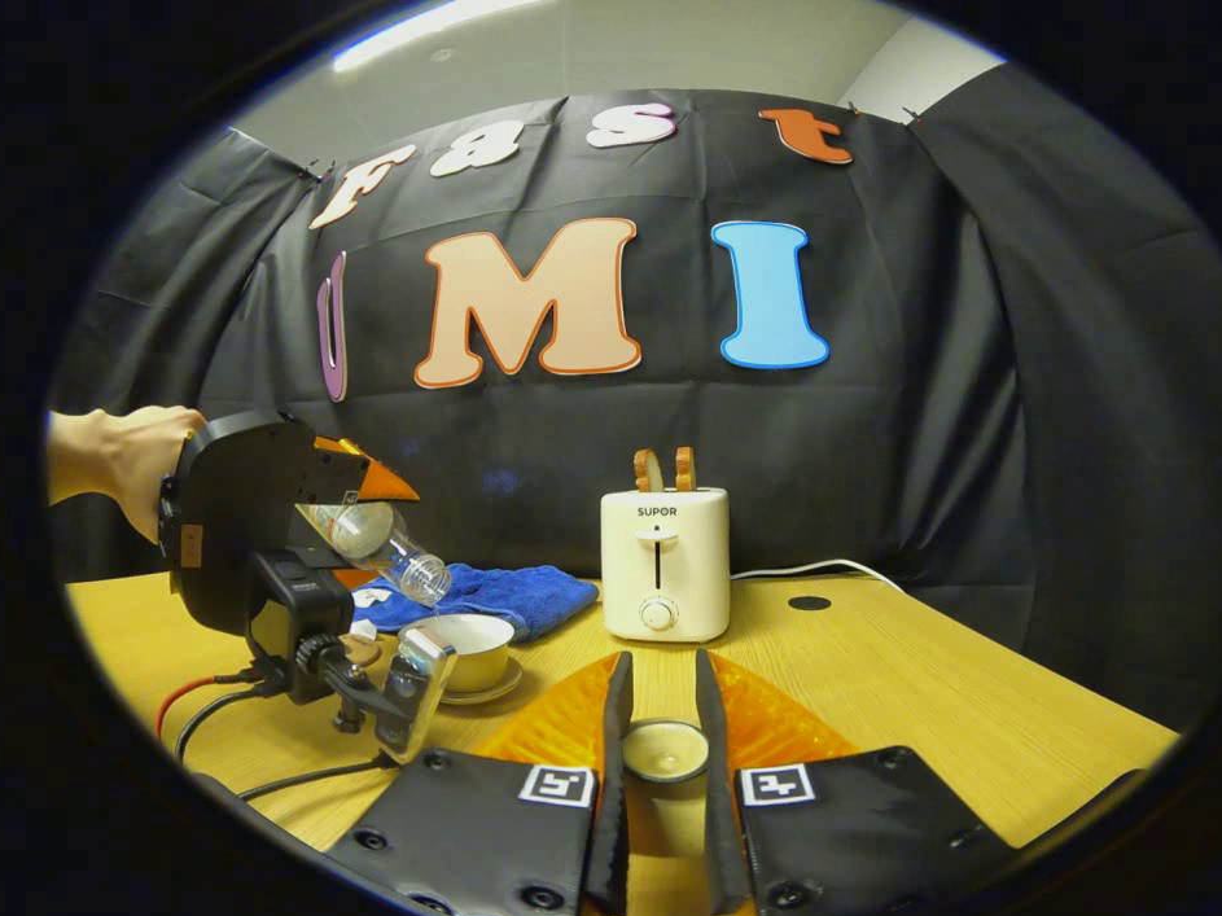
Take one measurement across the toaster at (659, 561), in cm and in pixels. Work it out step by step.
Physical size ≈ 12.7 cm
Endpoints: (600, 561), (730, 561)
Apparent size = 730 − 600 = 130 px
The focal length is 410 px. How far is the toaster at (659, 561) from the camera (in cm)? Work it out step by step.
Depth = focal length × physical size / apparent size = 410 × 12.7 / 130 = 40.1 cm
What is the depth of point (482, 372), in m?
0.591
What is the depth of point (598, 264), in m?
0.575
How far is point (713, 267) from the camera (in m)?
0.582
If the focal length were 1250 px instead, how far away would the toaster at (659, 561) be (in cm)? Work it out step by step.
Depth = focal length × physical size / apparent size = 1250 × 12.7 / 130 = 122.1 cm
